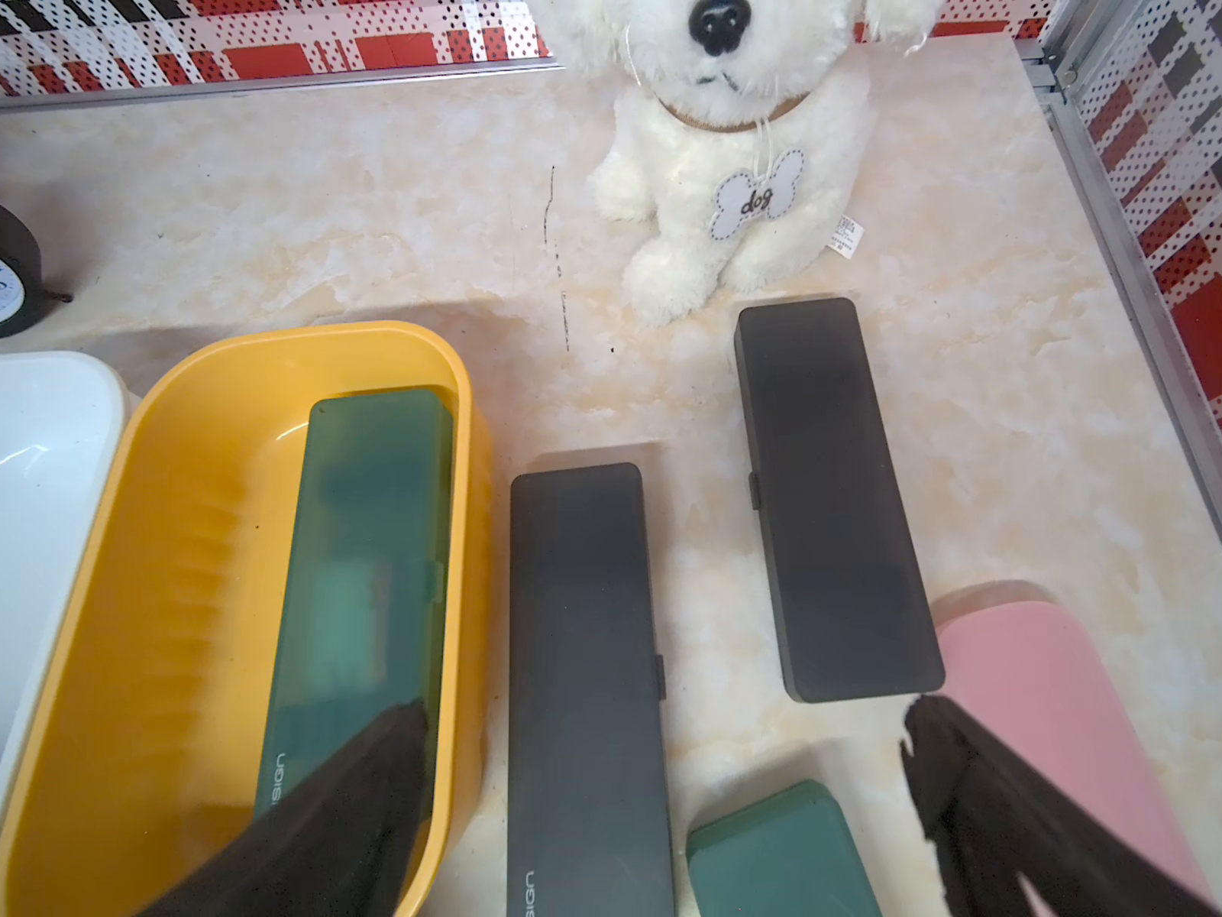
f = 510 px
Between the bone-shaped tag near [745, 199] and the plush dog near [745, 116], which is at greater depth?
Probably the bone-shaped tag.

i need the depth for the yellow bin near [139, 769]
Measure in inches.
Approximately 8.9 in.

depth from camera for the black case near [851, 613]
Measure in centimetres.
About 23.9 cm.

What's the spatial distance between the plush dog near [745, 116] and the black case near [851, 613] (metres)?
Approximately 0.205 m.

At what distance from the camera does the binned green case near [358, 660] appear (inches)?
Somewhere near 9.4 in.

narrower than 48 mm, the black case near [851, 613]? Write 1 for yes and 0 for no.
0

